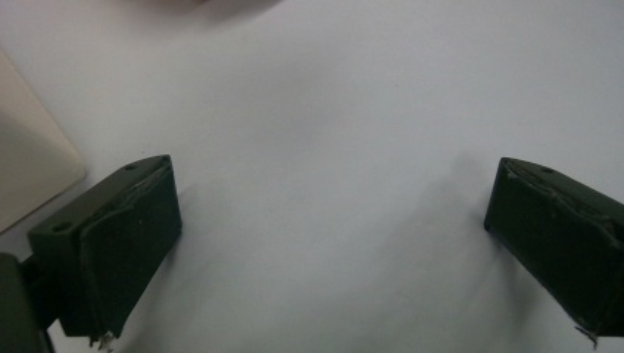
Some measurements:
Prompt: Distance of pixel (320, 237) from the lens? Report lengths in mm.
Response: About 97 mm.

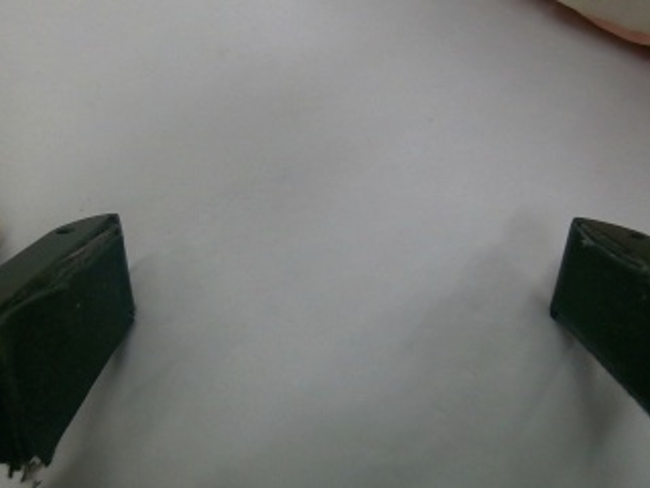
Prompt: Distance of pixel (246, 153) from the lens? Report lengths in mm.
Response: About 114 mm.

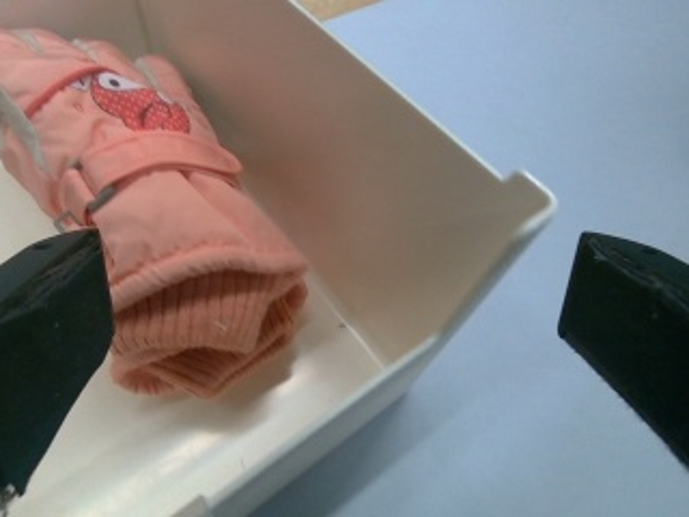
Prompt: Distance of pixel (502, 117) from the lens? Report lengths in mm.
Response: About 358 mm.

